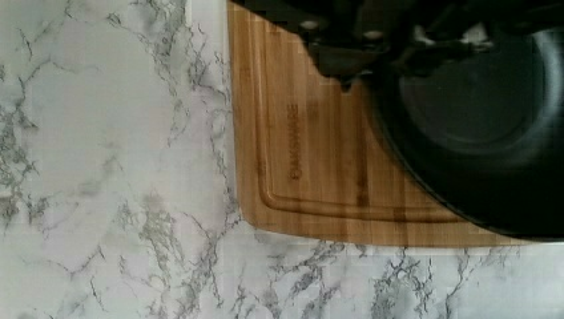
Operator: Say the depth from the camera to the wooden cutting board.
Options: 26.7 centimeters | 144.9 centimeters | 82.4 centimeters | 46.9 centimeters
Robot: 26.7 centimeters
